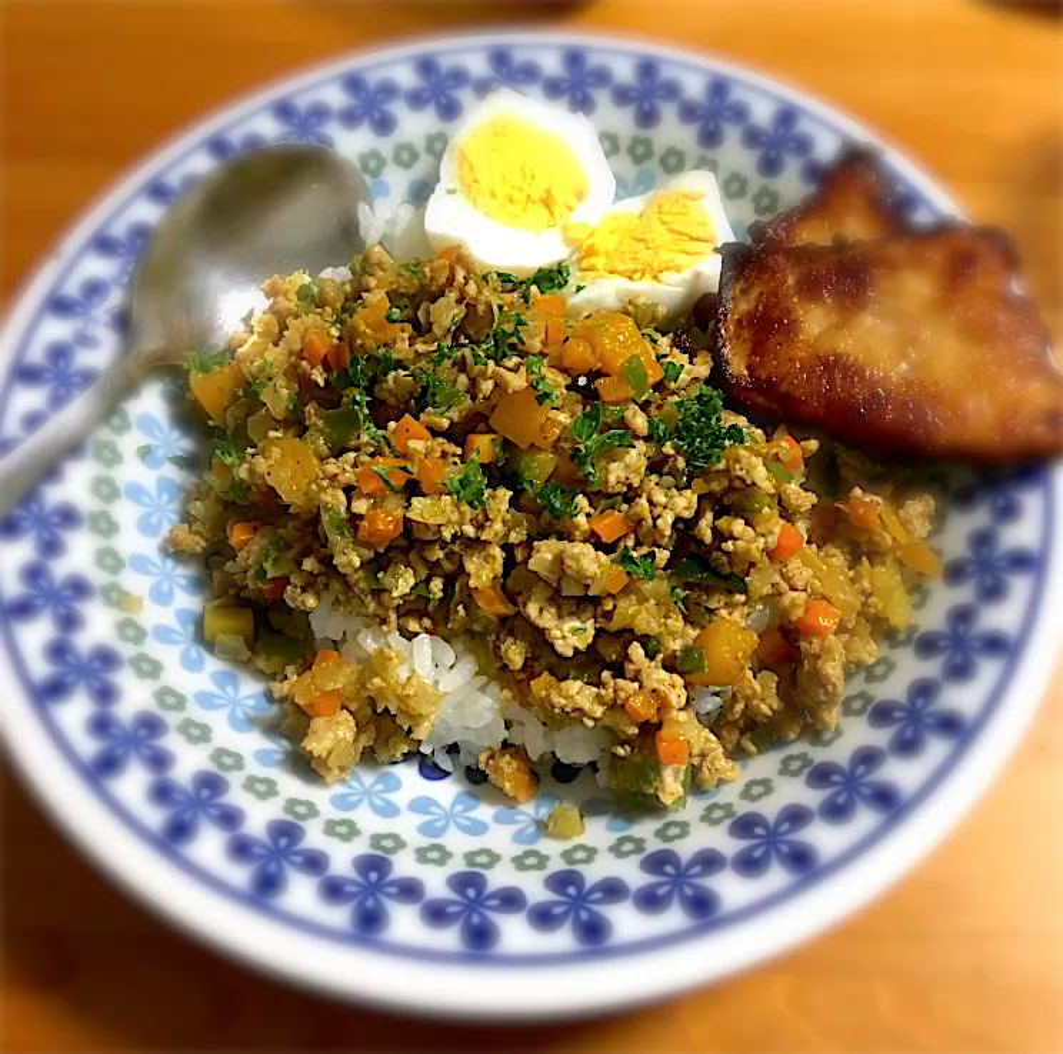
[INFO] the egg white seen at [497, 234] distance from viewpoint (inches): 12.2
[INFO] estimated depth of the egg yolk seen at [649, 240] (inches): 11.9
[INFO] the surface at [192, 710] z-depth (inches): 10.3
[INFO] more remote of the surface at [33, 223] and the surface at [665, 277]: surface at [33, 223]
